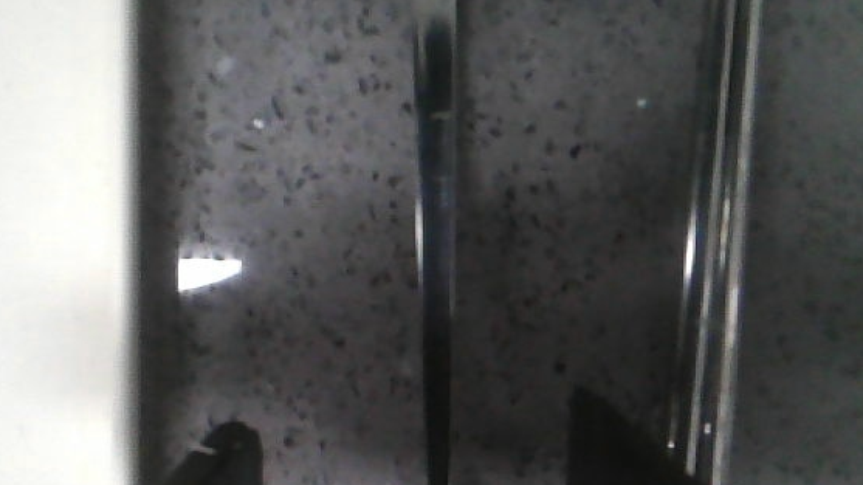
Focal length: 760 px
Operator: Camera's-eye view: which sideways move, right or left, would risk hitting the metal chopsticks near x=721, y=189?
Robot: Right.
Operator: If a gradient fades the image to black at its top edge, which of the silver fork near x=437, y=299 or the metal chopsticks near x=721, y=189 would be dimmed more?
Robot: The metal chopsticks.
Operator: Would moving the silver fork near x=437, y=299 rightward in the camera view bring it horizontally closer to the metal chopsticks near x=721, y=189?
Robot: Yes.
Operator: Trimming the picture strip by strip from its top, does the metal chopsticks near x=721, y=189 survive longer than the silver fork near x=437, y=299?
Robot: No.
